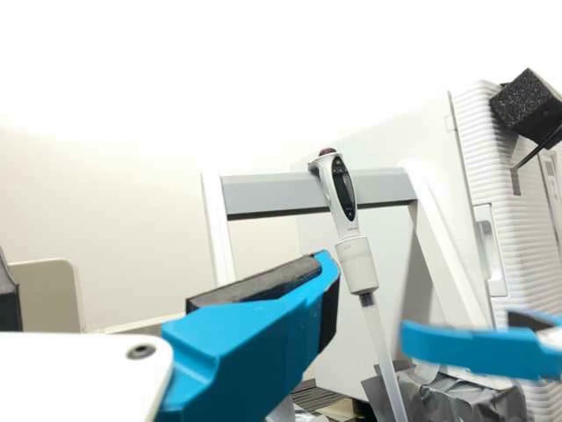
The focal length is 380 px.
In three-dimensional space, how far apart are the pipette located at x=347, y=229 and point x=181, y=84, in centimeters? 72.1 centimetres
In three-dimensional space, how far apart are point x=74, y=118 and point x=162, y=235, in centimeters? 33.3 centimetres
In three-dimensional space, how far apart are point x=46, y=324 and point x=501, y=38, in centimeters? 86.5 centimetres
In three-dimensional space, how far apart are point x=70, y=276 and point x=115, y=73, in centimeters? 76.0 centimetres
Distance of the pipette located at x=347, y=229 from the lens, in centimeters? 42.8 centimetres
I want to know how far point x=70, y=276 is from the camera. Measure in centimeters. 31.5 centimetres
